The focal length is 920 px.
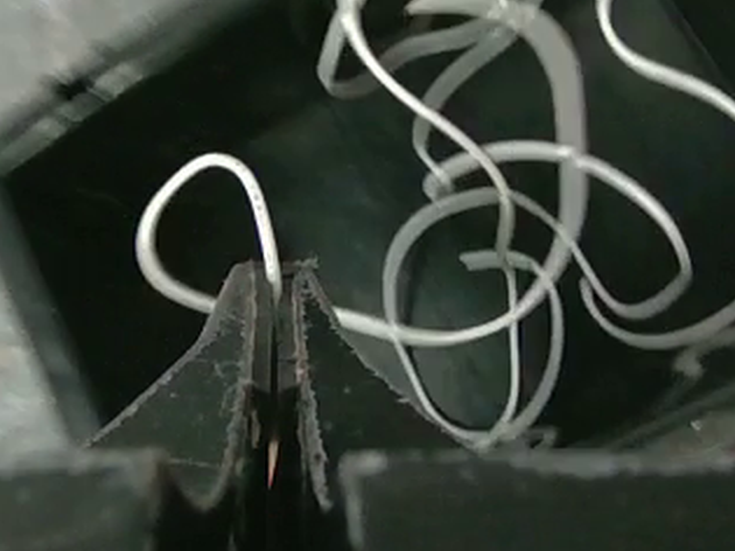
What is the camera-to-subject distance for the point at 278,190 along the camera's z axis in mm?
248

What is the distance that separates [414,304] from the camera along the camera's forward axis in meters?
0.240

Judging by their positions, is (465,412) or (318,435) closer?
(318,435)

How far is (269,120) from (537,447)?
0.105 m

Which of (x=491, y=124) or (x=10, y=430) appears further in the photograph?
(x=10, y=430)

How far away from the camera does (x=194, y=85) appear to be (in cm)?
19.1

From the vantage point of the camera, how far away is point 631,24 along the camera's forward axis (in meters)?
0.226

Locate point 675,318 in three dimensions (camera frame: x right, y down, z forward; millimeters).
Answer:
(73, 10, 225)

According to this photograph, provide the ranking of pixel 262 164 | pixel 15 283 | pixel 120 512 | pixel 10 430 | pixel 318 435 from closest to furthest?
pixel 120 512
pixel 318 435
pixel 15 283
pixel 262 164
pixel 10 430

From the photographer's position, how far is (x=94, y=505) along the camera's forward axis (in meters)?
0.040

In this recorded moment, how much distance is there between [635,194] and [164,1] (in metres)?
0.143

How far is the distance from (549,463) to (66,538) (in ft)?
0.065

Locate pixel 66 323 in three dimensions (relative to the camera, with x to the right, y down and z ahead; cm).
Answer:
(-6.1, 1.0, 18.2)

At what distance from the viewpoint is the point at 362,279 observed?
0.799 feet

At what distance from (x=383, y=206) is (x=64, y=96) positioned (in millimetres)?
92

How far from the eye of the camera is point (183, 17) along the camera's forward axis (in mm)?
175

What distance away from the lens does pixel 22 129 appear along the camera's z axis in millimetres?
182

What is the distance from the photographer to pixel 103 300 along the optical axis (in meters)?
0.200

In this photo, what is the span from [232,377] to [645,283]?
0.499 feet

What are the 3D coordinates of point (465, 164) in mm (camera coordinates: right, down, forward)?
(25, -29, 236)

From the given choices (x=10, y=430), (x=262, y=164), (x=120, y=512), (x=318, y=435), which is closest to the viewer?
(x=120, y=512)

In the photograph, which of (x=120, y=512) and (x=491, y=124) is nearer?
(x=120, y=512)
